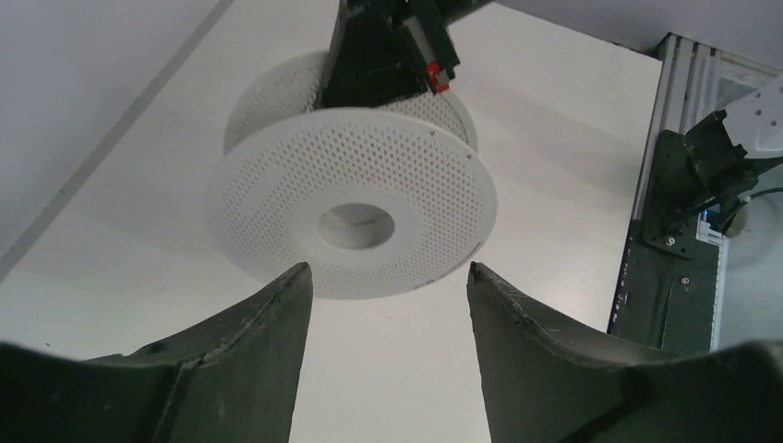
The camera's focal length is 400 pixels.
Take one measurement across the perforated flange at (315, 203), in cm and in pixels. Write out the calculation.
Physical span ≈ 18.7 cm
Endpoints: (207, 203), (496, 203)
Span in pixels = 496 - 207 = 289 px
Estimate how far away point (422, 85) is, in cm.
24.0
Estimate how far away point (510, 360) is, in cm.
9.4
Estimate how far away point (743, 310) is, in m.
0.51
